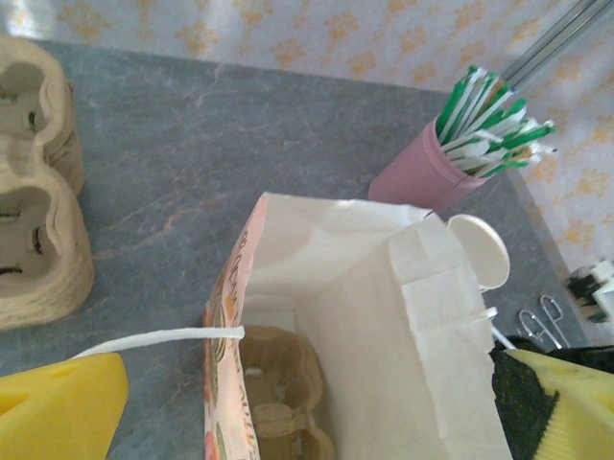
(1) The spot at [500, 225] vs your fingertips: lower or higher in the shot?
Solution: higher
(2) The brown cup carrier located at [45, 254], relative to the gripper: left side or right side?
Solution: left
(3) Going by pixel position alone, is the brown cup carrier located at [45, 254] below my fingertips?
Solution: no
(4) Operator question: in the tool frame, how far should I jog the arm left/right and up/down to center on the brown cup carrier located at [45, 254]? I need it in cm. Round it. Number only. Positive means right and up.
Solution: [-20, -7]
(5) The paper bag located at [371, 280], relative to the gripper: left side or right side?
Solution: right
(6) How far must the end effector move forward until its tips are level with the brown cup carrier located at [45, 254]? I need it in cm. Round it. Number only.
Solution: 18
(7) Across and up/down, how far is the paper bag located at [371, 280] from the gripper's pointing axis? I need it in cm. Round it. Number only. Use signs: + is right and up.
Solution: [5, -9]
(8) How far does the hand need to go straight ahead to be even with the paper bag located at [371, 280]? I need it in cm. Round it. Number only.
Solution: 18
